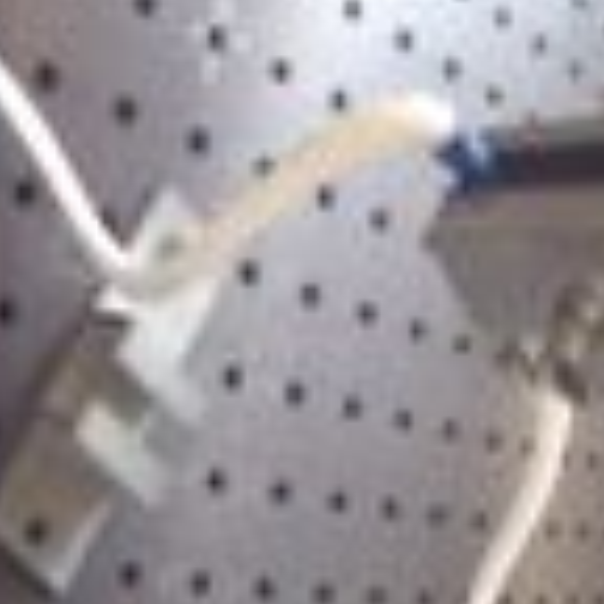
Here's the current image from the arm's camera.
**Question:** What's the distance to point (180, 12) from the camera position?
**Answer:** about 25.4 centimetres

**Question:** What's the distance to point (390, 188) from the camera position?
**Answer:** about 30.5 centimetres

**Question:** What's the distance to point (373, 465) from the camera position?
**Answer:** about 30.7 centimetres

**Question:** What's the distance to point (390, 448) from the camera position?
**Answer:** about 31.2 centimetres

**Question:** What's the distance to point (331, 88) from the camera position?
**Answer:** about 28.9 centimetres

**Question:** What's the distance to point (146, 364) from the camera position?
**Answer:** about 22.1 centimetres

